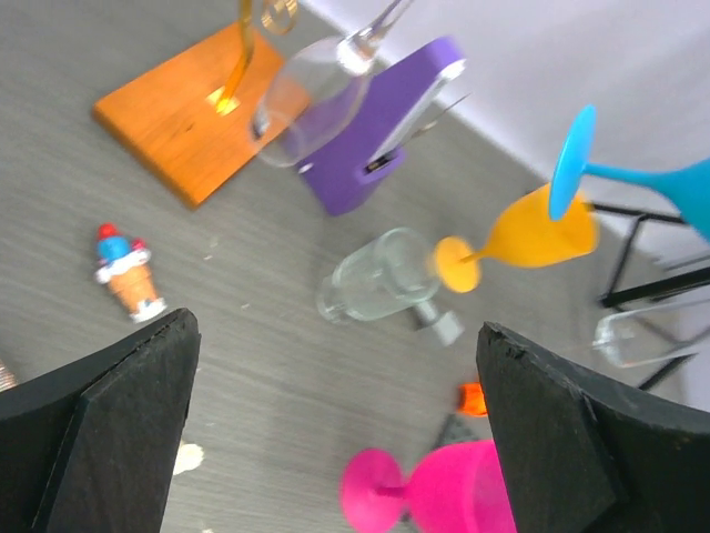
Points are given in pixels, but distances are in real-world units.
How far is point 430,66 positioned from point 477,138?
37.1 cm

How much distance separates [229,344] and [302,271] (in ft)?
0.358

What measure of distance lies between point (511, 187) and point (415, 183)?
8.25 inches

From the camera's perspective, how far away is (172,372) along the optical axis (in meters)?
0.122

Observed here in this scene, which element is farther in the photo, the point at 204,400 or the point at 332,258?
the point at 332,258

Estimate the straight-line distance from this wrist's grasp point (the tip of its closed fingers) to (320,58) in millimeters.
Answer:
205

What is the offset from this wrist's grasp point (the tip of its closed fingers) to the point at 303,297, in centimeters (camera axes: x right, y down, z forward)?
(-4.7, 1.2, 33.3)

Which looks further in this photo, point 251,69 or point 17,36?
point 251,69

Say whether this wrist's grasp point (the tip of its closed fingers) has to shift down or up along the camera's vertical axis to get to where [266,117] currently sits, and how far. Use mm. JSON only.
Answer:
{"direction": "up", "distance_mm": 127}

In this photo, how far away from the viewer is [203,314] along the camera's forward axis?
1.377 ft

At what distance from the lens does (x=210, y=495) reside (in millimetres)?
376

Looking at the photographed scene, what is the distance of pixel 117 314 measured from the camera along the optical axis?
0.380 metres

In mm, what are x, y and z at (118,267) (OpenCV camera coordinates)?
(-178, 0, 357)

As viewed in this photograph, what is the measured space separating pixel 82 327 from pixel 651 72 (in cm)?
73.8

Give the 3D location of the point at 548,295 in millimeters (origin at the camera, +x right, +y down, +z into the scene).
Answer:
(289, 44, 719)

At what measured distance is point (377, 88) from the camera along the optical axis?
43.3 centimetres

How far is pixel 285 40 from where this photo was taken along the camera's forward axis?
1.908 ft

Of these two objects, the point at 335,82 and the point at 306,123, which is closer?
the point at 335,82

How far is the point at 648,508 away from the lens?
0.067 m

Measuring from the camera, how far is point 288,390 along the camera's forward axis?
0.442m

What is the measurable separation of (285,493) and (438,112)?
21.78 inches

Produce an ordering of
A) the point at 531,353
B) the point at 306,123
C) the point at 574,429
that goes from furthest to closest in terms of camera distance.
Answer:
the point at 306,123, the point at 531,353, the point at 574,429

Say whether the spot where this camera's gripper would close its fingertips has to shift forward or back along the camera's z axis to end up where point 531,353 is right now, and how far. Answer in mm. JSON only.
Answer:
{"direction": "back", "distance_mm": 40}

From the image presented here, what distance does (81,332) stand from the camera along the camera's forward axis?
0.362 meters

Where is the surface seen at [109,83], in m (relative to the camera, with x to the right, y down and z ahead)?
(-0.228, -0.169, 0.437)

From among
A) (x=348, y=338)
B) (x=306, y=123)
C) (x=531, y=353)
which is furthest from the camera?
(x=348, y=338)

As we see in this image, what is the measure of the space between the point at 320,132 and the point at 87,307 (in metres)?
0.226
